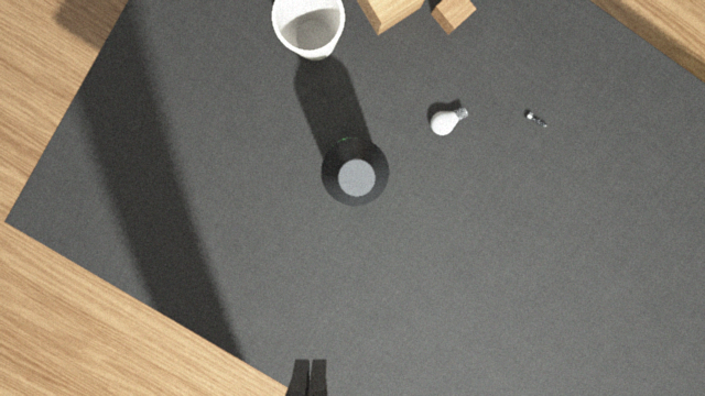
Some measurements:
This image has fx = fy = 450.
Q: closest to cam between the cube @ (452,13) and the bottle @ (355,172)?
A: The bottle
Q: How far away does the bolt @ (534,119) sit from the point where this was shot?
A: 22.2 inches
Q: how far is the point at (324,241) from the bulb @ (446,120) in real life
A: 8.5 inches
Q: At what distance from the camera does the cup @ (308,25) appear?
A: 21.6 inches
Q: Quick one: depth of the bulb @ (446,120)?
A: 21.3 inches
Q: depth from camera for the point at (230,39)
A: 21.7 inches
